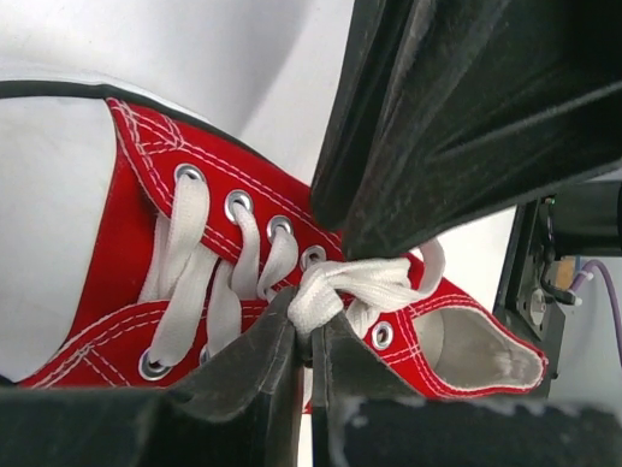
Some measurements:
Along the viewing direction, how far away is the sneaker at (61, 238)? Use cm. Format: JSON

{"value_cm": 11.1}

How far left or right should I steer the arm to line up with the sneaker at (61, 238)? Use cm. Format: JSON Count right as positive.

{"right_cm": -5.2}

